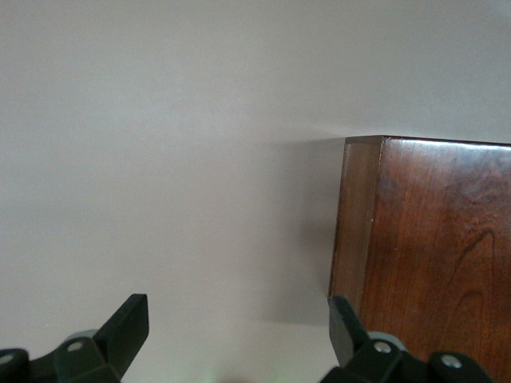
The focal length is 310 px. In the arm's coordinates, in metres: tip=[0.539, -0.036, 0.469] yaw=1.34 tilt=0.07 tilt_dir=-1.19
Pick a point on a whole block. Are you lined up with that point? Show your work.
Whole block: pixel (421, 263)
Where the gripper would land: (265, 195)
Offset right in the image ≈ 0.221 m
Offset up in the image ≈ -0.072 m
Image right, in the arm's axes = (cos(yaw), sin(yaw)) = (cos(1.34), sin(1.34)) = (0.229, 0.973)
Image up, in the arm's axes = (-sin(yaw), cos(yaw)) = (-0.973, 0.229)
Move = offset right × image right + offset up × image up = 0.221 × (0.229, 0.973) + (-0.072) × (-0.973, 0.229) = (0.121, 0.199) m
Goal = tip + move = (0.539, -0.036) + (0.121, 0.199) = (0.660, 0.163) m
Length of the move = √(0.121² + 0.199²) = 0.233 m
Lined up (within 0.02 m)? 0.233 ≥ 0.02, so no
